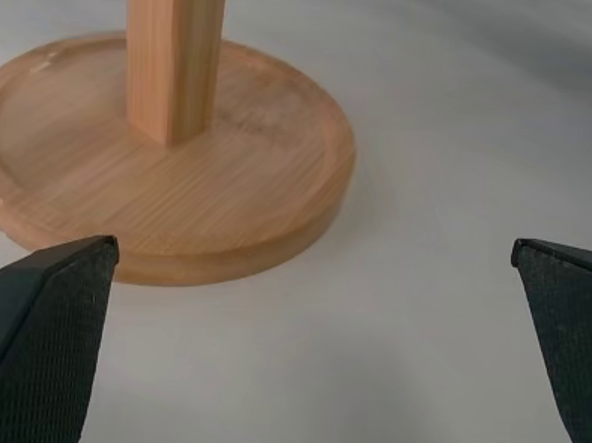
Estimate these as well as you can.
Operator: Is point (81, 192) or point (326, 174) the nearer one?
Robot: point (81, 192)
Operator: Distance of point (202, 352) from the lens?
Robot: approximately 151 mm
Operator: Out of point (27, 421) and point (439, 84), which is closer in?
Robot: point (27, 421)
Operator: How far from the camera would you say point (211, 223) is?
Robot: approximately 170 mm
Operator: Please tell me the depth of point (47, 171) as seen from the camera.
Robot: approximately 173 mm
